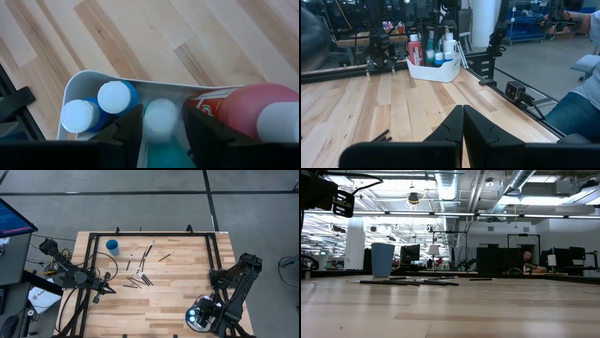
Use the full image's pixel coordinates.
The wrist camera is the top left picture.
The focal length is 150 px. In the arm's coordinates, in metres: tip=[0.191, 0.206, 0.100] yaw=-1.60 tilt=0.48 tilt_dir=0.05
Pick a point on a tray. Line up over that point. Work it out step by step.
Tray: at (74, 80)
Where the gripper would land: (160, 106)
Offset right in the picture ~ -0.087 m
Offset up in the picture ~ 0.026 m
Picture right, in the arm's axes = (cos(yaw), sin(yaw)) = (cos(-1.60), sin(-1.60)) = (-0.029, -1.000)
Picture up, in the arm's axes = (-sin(yaw), cos(yaw)) = (1.000, -0.029)
Move = offset right * picture right + offset up * picture up = -0.087 * (-0.029, -1.000) + 0.026 * (1.000, -0.029) = (0.029, 0.086) m
Target = tip + move = (0.191, 0.206) + (0.029, 0.086) = (0.220, 0.292) m
Distance to move = sqrt(0.029**2 + 0.086**2) = 0.091 m
Lined up before the move (within 0.02 m)? 0.091 >= 0.02, so no
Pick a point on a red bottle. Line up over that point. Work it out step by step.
Red bottle: at (238, 108)
Where the gripper would land: (160, 106)
Offset right in the picture ~ 0.041 m
Offset up in the picture ~ 0.002 m
Picture right, in the arm's axes = (cos(yaw), sin(yaw)) = (cos(-1.60), sin(-1.60)) = (-0.029, -1.000)
Picture up, in the arm's axes = (-sin(yaw), cos(yaw)) = (1.000, -0.029)
Move = offset right * picture right + offset up * picture up = 0.041 * (-0.029, -1.000) + 0.002 * (1.000, -0.029) = (0.001, -0.041) m
Target = tip + move = (0.191, 0.206) + (0.001, -0.041) = (0.192, 0.165) m
Distance to move = sqrt(0.001**2 + (-0.041)**2) = 0.041 m
Lined up before the move (within 0.02 m)? 0.041 >= 0.02, so no
